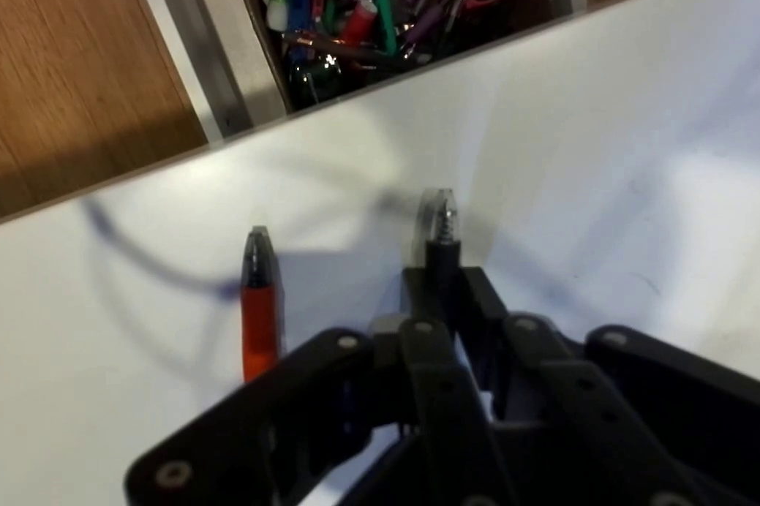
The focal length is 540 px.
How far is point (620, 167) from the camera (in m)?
0.169
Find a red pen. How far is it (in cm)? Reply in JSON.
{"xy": [259, 330], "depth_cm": 15.8}
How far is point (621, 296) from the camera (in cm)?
18.2
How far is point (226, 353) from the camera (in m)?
0.173
